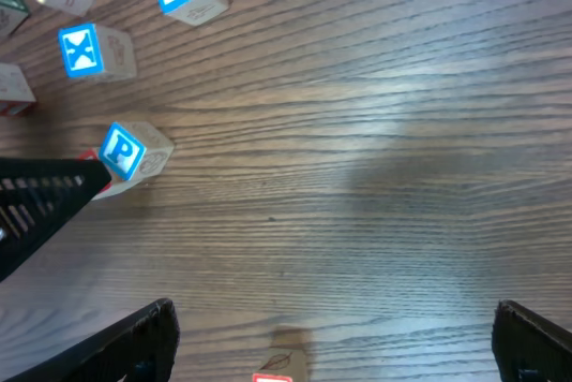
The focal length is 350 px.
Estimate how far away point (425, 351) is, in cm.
24.0
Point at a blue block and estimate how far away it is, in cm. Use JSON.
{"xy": [120, 155], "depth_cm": 23.1}
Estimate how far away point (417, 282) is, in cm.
23.2
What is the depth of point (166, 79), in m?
0.246
